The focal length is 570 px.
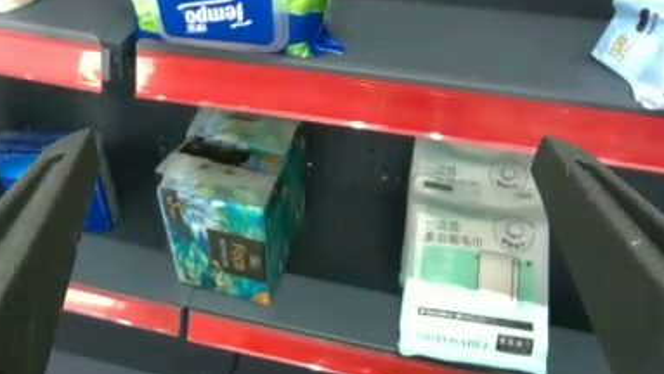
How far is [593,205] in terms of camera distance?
0.11 m

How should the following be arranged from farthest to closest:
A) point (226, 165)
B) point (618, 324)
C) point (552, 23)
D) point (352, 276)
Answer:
point (352, 276)
point (226, 165)
point (552, 23)
point (618, 324)

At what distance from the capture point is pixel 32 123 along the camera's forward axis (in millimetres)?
908

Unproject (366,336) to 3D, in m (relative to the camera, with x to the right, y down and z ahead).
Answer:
(0.042, 0.186, 0.713)

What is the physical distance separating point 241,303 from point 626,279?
2.212 feet

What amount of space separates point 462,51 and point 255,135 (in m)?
0.30

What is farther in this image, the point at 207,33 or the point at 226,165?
the point at 226,165

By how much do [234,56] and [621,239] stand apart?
39.5cm

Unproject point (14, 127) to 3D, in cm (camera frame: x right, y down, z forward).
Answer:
(-54.1, -10.2, 92.0)

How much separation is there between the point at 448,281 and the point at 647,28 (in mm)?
368

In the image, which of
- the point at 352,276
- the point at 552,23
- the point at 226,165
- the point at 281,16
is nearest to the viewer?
the point at 281,16

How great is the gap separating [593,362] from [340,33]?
517mm

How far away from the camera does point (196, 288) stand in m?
0.75

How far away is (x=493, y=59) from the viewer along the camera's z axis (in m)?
0.47

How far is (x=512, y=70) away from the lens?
459mm

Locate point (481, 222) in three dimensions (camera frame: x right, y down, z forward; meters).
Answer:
(0.184, 0.044, 0.724)

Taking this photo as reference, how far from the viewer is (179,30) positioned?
45.0 cm

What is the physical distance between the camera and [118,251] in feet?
2.60

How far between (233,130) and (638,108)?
0.43 meters

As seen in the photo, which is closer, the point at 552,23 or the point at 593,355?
the point at 552,23

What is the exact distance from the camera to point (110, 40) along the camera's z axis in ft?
1.51

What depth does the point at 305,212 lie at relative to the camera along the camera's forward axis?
0.85 meters

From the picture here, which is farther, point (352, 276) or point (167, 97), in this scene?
point (352, 276)
